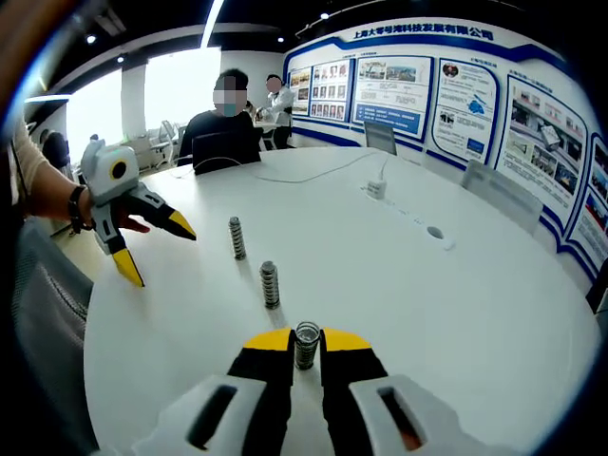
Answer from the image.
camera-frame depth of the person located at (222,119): approximately 97.3 cm
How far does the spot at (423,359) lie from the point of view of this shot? approximately 14.5 cm
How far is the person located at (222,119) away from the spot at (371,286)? approximately 121.0 cm
